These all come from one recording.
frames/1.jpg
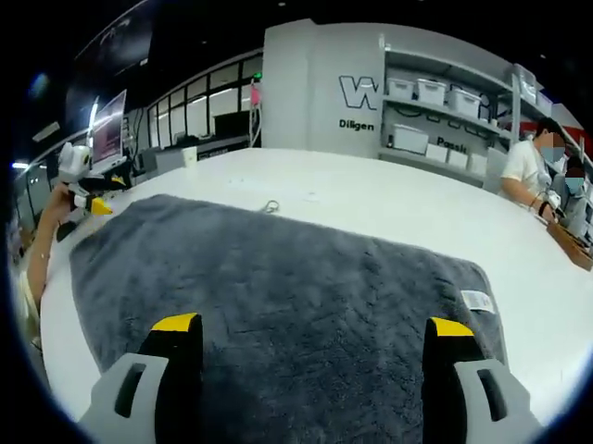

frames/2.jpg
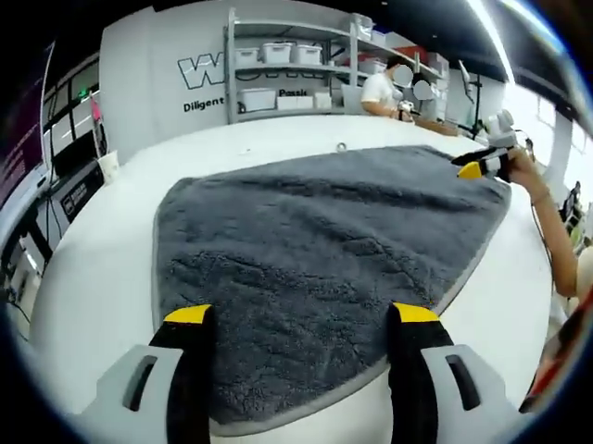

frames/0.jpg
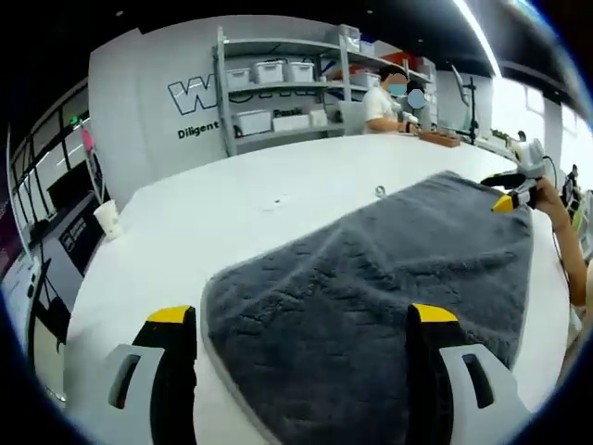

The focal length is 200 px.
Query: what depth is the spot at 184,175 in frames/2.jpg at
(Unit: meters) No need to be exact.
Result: Approx. 0.3 meters
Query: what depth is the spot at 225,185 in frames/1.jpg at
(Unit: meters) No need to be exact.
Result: Approx. 0.5 meters
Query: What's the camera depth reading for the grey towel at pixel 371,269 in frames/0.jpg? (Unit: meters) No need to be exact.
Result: Approx. 0.2 meters
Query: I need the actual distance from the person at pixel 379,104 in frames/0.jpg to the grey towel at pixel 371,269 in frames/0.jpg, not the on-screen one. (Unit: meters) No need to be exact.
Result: Approx. 1.5 meters
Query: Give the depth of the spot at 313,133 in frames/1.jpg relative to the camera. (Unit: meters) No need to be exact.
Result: Approx. 2.5 meters
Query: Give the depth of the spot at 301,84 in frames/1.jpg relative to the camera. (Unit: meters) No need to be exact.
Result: Approx. 2.1 meters
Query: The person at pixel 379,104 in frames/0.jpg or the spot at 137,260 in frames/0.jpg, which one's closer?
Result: The spot at 137,260 in frames/0.jpg
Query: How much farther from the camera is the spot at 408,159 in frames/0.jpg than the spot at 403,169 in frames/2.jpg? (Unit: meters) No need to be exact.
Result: 0.3 meters
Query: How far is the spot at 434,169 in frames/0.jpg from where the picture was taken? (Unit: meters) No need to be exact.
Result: Approx. 0.5 meters
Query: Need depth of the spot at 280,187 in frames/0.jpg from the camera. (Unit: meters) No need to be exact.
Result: Approx. 0.4 meters
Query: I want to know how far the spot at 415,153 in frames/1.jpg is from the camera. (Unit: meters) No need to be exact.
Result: Approx. 1.8 meters
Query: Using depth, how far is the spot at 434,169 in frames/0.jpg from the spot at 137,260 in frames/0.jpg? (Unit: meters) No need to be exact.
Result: Approx. 0.8 meters
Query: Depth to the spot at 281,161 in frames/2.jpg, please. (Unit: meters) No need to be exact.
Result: Approx. 0.3 meters
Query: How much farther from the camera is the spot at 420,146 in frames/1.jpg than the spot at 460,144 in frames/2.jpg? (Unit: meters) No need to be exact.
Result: 1.0 meters
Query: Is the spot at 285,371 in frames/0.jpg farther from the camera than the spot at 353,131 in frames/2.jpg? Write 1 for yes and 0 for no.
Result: 0
